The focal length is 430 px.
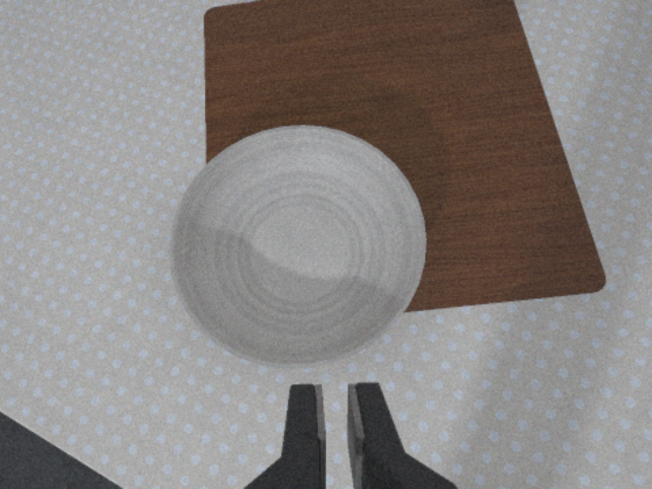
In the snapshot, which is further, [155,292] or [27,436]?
[27,436]

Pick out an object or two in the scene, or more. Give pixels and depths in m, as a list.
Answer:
- bowl (298, 246): 0.353 m

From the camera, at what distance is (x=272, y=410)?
318 mm

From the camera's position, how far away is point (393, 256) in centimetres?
33.2

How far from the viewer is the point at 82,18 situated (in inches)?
17.81

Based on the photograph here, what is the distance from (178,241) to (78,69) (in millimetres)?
254

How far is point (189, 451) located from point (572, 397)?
0.922 ft

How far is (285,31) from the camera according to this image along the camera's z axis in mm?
432

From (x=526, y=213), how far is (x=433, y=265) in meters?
0.09

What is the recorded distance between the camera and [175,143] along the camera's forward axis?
396 mm

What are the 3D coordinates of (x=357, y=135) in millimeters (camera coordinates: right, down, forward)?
(29, -100, 389)

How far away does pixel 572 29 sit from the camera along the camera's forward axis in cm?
41.9

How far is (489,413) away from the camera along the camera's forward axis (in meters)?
0.31

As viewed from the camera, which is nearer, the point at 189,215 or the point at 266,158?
the point at 189,215

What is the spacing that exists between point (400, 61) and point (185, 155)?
224 millimetres

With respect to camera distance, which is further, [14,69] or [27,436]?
[27,436]

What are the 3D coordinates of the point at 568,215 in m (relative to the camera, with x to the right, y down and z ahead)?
(0.197, -0.024, 0.357)

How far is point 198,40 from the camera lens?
43.5cm
